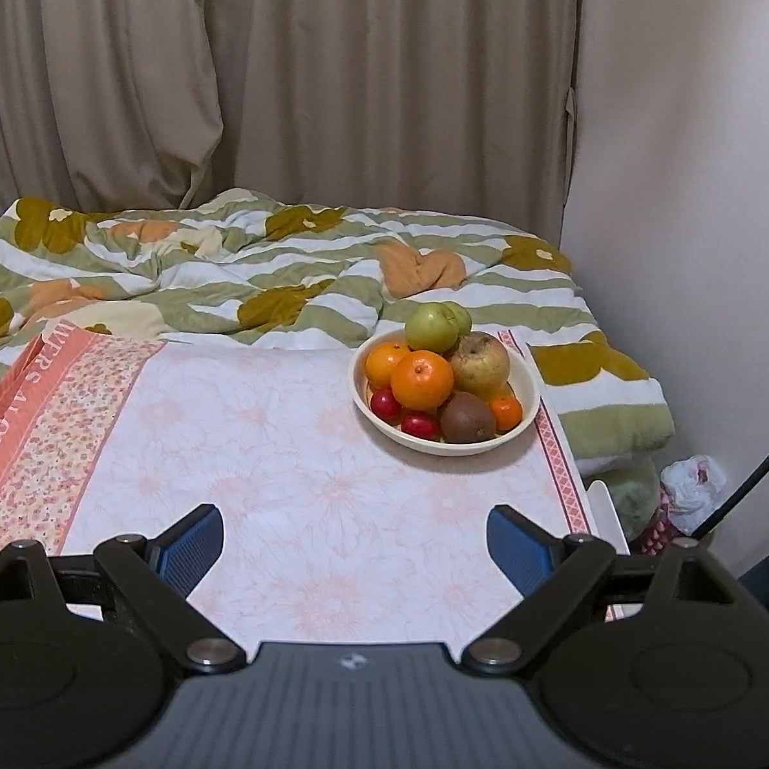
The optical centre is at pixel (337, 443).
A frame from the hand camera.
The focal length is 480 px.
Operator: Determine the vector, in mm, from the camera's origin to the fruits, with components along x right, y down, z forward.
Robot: (79, -16, 438)
